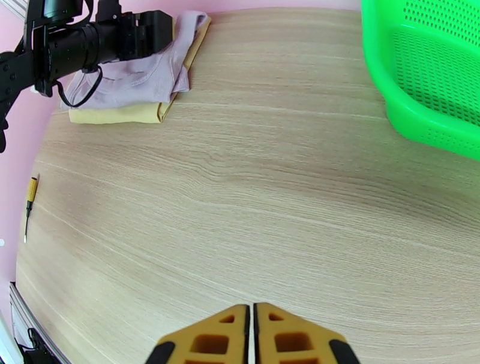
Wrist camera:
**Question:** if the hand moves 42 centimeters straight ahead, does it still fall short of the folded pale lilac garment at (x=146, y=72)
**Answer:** no

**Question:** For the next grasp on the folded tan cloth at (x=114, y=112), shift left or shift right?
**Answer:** left

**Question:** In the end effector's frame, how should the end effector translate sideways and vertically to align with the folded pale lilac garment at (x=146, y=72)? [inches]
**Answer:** left by 5.7 inches, up by 3.6 inches

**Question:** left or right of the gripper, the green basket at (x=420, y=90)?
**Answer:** right

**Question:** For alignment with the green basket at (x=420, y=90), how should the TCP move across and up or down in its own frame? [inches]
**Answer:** right by 7.9 inches, up by 3.3 inches

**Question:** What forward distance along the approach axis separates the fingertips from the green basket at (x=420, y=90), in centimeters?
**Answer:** 19.7 centimeters

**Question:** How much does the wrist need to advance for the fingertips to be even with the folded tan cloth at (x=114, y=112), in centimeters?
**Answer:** 28.8 centimeters

